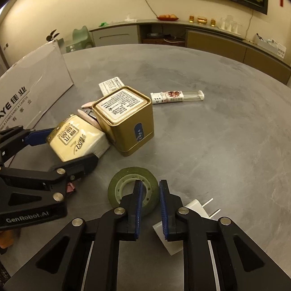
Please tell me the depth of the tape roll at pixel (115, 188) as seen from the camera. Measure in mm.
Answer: Estimated at 122 millimetres.
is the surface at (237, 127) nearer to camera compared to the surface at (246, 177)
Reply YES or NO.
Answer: NO
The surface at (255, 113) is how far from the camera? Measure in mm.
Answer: Approximately 175 millimetres.
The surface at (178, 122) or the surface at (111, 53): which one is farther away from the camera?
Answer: Farther: the surface at (111, 53)
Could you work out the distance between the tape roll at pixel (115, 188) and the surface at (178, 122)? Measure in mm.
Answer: Around 111 millimetres, point to point.
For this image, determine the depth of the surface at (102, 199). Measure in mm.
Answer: Estimated at 127 millimetres.
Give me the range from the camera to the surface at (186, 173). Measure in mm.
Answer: The camera is 135 millimetres from the surface at (186, 173).
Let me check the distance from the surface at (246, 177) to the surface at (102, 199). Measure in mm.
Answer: I get 158 millimetres.
